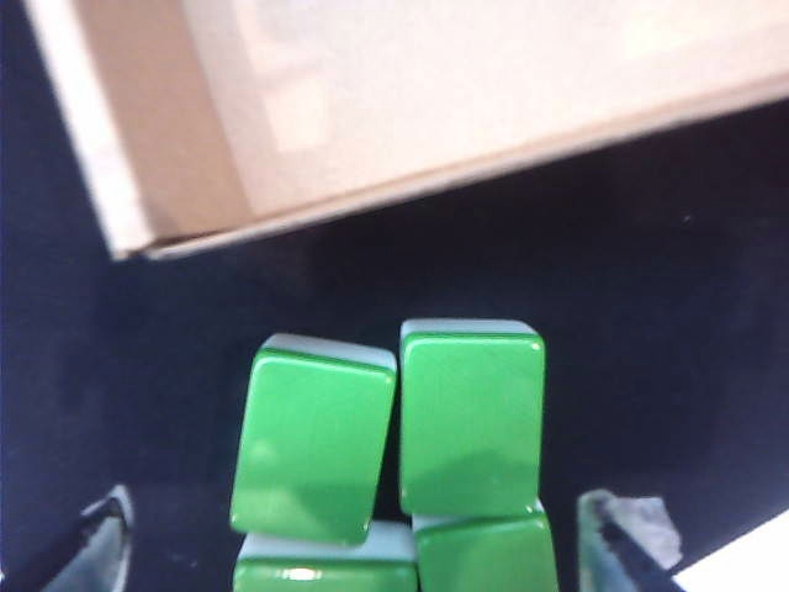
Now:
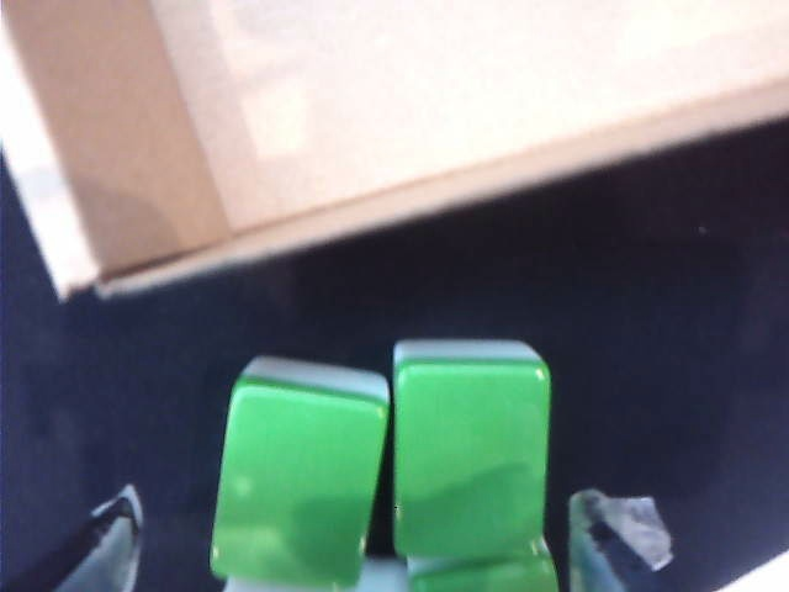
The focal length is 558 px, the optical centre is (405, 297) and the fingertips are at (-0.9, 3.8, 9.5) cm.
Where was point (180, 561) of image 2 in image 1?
[200, 523]
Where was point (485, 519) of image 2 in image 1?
[484, 480]
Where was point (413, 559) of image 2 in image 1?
[418, 516]
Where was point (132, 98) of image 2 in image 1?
[172, 94]
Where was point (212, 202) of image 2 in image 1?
[237, 191]
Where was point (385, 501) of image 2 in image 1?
[391, 468]
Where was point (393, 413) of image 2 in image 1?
[400, 384]
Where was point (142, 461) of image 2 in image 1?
[166, 432]
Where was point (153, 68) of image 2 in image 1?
[186, 69]
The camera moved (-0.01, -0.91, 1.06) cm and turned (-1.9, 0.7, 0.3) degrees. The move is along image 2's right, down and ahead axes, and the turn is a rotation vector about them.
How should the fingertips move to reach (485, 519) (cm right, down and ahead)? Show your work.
Match in image 1: (484, 480)
Lens distortion: small
With the camera's turn undone = (484, 480) rotated by (1.9, -0.7, -0.3) degrees = (477, 459)
Shift in y = 459 - 519 = -60 px
Pixels from centre = 459 - 297 = 162 px
Depth = (focal length · move down - pixels from centre · move ahead) / shift = (558 · (-0.91) - 162 · 1.06) / (-60) = (-507.78 - 171.72) / (-60) = -679.5 / (-60) = 11.3 cm
Right of the camera = (x - centre x) · depth / focal length = (485 - 405) · 11.3 / 558 = 1.6 cm
Down from the camera = (y - centre y) · depth / focal length = (519 - 297) · 11.3 / 558 = 4.5 cm
From the fingertips = (right, down, depth) - fingertips = (1.6, 4.5, 11.3) - (-0.9, 3.8, 9.5) = (2.5, 0.7, 1.8) cm
Is that point where the fingertips would close? maybe
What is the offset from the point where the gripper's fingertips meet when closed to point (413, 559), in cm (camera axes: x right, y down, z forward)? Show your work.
Match in image 1: (418, 516)
Lens distortion: small
With the camera's turn undone = (418, 516) rotated by (1.9, -0.7, -0.3) degrees = (412, 495)
Shift in y = 495 - 559 = -64 px
Pixels from centre = 495 - 297 = 198 px
Depth = (focal length · move down - pixels from centre · move ahead) / shift = (558 · (-0.91) - 198 · 1.06) / (-64) = (-507.78 - 209.88) / (-64) = -717.66 / (-64) = 11.2 cm
Right of the camera = (x - centre x) · depth / focal length = (413 - 405) · 11.2 / 558 = 0.2 cm
Down from the camera = (y - centre y) · depth / focal length = (559 - 297) · 11.2 / 558 = 5.3 cm
From the fingertips = (right, down, depth) - fingertips = (0.2, 5.3, 11.2) - (-0.9, 3.8, 9.5) = (1.1, 1.5, 1.7) cm
Is that point where the fingertips would close? no
